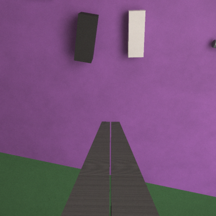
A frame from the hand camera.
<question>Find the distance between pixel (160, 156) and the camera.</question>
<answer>556 mm</answer>
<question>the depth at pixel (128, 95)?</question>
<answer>483 mm</answer>
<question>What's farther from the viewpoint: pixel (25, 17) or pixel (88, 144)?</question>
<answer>pixel (88, 144)</answer>
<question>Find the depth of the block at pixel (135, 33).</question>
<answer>403 mm</answer>
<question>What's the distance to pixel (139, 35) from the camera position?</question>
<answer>404 mm</answer>
